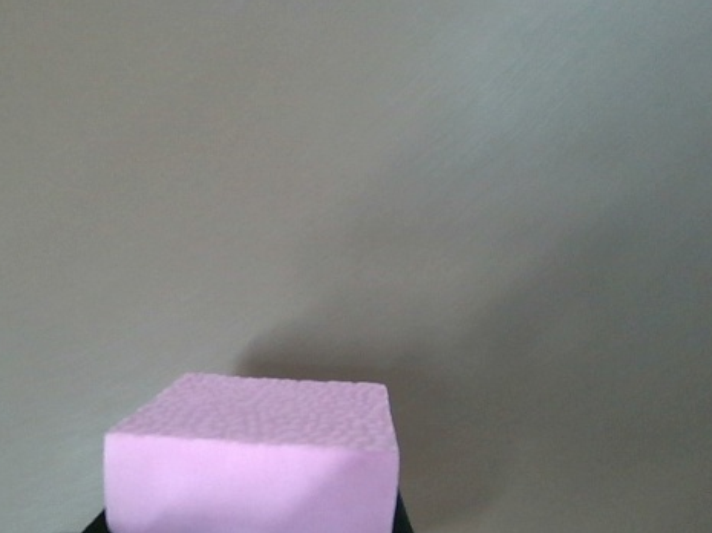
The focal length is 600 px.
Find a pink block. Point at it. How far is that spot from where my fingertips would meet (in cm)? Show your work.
Where the fingertips would meet: pixel (261, 522), depth ≈ 16.4 cm
Pink block: pixel (251, 486), depth ≈ 11.3 cm
Ahead = object depth − fingertip depth = 11.3 − 16.4 = -5.1 cm
Right of the fingertips ≈ 0.1 cm
Down from the fingertips ≈ -2.6 cm
Distance = √(ahead² + right² + down²) = √((-5.1)² + 0.1² + (-2.6)²) = 5.7 cm
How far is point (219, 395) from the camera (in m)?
0.146
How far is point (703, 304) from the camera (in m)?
0.194
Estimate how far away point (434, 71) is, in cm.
20.6
